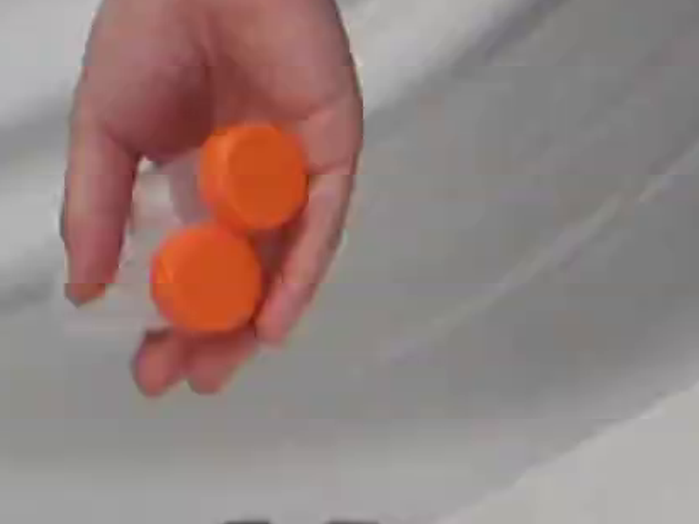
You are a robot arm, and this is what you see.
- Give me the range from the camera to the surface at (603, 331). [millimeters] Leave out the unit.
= 1240
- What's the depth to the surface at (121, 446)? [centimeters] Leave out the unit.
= 125
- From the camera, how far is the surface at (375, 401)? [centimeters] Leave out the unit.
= 124
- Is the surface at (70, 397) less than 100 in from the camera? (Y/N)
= Y
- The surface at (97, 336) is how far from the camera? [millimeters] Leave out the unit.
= 1196
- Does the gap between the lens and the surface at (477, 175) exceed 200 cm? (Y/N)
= N
